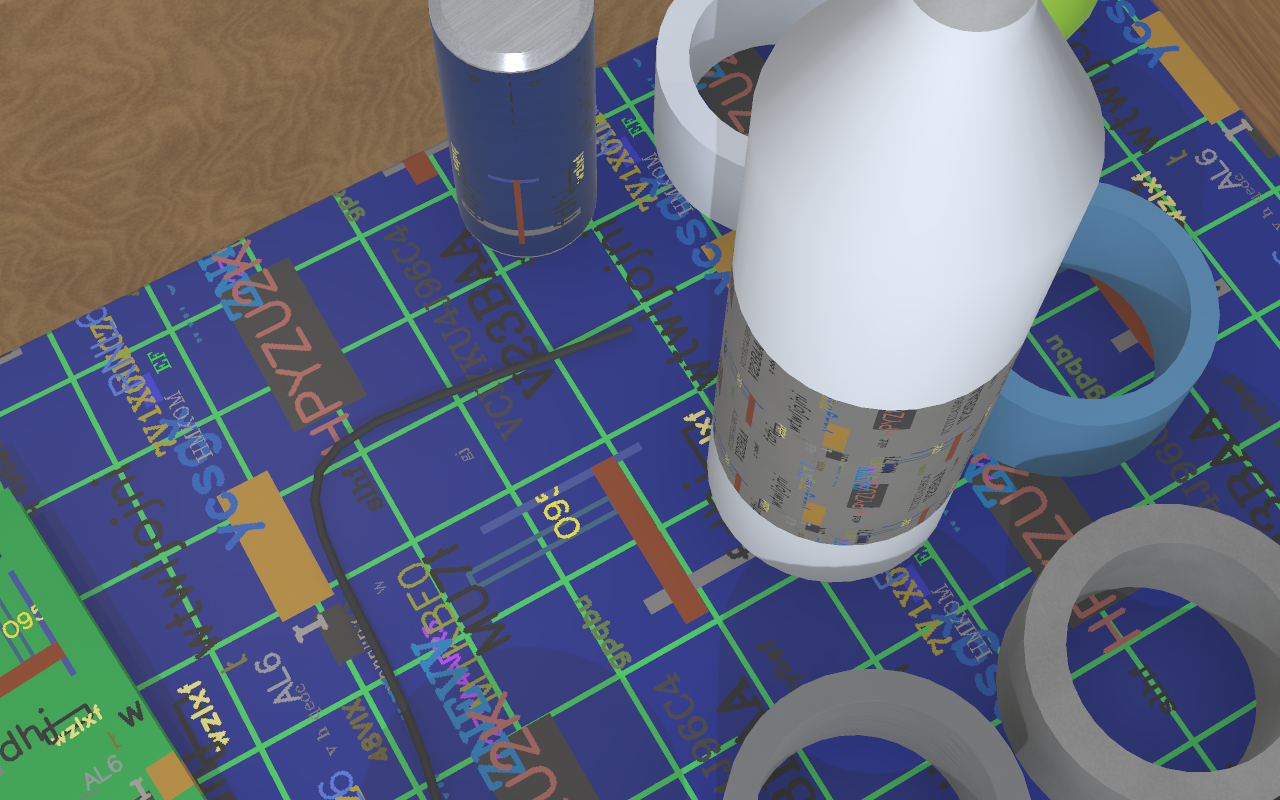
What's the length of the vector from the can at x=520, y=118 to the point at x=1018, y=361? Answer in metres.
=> About 0.212m.
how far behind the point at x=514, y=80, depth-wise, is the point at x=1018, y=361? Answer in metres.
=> About 0.101m.
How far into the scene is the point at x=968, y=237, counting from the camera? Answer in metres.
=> About 0.445m.
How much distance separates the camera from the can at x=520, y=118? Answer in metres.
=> About 0.621m.
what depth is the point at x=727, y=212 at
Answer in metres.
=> About 0.712m.
